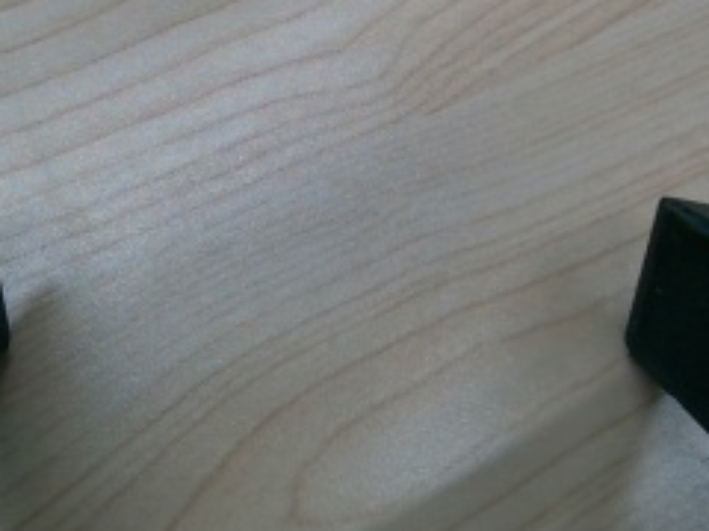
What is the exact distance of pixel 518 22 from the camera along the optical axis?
0.403 ft

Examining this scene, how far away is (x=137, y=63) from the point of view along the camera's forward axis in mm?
109

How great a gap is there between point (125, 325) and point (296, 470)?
0.033m

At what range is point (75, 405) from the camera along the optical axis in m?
0.089

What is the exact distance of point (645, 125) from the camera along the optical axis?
0.118 m

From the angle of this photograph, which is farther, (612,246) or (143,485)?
(612,246)

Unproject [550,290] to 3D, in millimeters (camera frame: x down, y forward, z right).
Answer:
(4, 105, 30)

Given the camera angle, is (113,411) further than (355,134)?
No

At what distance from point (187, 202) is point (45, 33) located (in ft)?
0.143

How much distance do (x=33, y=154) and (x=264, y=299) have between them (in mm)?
46

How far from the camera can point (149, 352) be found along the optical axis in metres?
0.093

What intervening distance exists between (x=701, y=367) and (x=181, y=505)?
0.223 feet

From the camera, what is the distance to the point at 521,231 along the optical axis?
0.108 m

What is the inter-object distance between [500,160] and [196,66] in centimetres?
5.5

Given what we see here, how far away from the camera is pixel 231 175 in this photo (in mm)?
104

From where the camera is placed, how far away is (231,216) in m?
0.102

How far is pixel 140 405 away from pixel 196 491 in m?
0.014

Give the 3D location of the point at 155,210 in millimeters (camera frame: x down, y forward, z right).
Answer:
(-9, 100, -32)

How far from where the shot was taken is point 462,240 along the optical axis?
10.6 centimetres

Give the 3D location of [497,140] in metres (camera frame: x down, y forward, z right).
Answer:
(-0.022, 0.113, 0.024)
